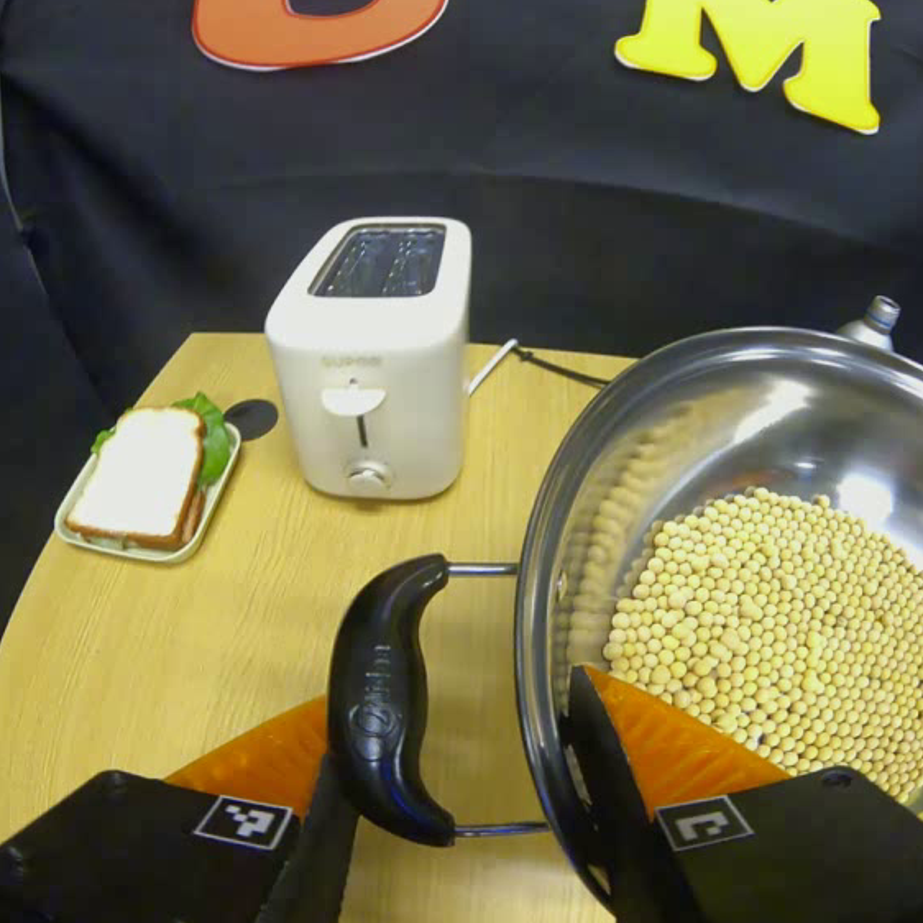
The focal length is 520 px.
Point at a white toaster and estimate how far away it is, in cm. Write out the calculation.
Pixel: (370, 353)
Opposite edges: (271, 357), (465, 360)
Apparent size = √((465 − 271)² + (360 − 357)²) = 194 px
True size ≈ 11.2 cm
Distance from the camera = focal length × true size / apparent size = 520 × 11.2 / 194 = 30.0 cm
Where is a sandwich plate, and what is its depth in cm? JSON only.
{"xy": [148, 482], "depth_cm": 32.2}
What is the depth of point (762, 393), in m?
0.211
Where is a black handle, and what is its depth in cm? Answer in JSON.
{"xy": [385, 698], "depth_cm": 10.7}
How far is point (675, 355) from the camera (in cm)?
19.0
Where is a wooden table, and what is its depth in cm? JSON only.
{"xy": [151, 649], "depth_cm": 27.0}
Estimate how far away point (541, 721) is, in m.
0.109
